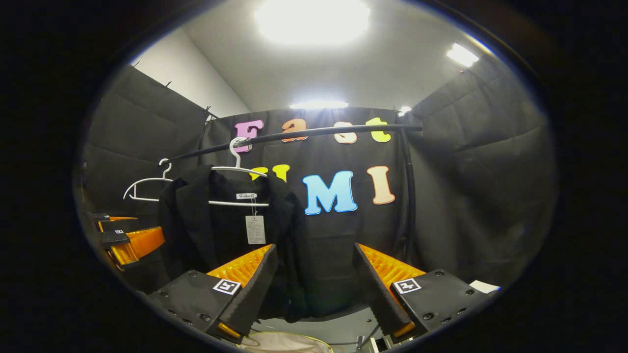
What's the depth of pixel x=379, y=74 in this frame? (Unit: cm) It's about 186.6 cm away.
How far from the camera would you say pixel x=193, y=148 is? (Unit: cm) It's 105.1 cm away.
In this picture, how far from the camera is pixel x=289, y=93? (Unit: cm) Looks like 251.0 cm.
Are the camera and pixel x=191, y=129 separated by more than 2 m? nope
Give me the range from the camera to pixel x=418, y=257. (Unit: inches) Maybe 28.7 in.
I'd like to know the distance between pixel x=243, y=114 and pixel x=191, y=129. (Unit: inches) Approximately 21.1 in.
